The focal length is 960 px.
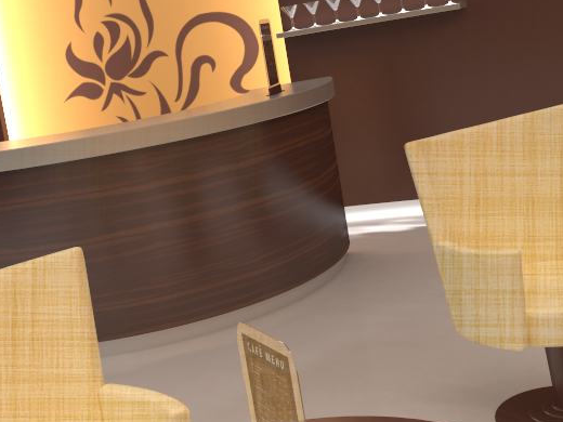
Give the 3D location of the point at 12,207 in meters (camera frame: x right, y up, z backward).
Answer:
(-1.31, 0.02, -4.61)

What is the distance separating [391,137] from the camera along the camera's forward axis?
22.3 ft

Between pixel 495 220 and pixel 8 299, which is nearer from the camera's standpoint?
pixel 8 299

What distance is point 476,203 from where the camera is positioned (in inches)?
141

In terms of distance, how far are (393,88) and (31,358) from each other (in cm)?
473

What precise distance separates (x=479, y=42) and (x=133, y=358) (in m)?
3.27

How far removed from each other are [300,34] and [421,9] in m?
0.82

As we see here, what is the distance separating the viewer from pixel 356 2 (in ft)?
21.3

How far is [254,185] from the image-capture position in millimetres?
4934

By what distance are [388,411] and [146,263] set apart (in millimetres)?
1547

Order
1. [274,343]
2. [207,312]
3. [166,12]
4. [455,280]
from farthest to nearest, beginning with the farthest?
1. [166,12]
2. [207,312]
3. [455,280]
4. [274,343]

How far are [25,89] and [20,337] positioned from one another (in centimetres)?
577

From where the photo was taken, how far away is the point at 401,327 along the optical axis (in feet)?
15.0

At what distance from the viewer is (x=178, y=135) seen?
4615 millimetres

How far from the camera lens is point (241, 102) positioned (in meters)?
5.05

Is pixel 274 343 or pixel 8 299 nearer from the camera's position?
pixel 274 343

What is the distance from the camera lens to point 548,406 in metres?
3.45

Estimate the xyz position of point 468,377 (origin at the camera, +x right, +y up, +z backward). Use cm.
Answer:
(72, -64, -388)

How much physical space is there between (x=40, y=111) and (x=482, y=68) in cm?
358

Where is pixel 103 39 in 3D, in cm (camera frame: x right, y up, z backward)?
(-145, 139, -765)

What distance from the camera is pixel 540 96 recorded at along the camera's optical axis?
640 centimetres

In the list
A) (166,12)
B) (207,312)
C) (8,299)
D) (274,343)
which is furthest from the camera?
(166,12)

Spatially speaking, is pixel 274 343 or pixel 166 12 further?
pixel 166 12
